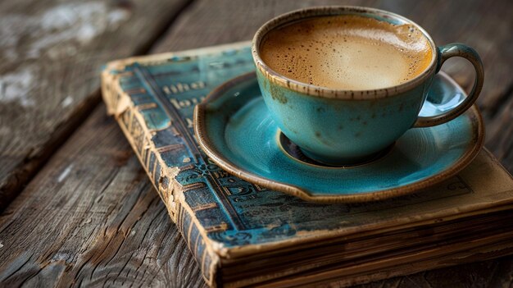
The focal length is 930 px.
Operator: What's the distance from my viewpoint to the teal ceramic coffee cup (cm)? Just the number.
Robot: 44.7
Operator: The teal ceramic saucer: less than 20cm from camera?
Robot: no
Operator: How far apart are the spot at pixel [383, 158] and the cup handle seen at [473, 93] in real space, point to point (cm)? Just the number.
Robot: 5.7
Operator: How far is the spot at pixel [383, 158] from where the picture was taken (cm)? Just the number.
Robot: 48.7
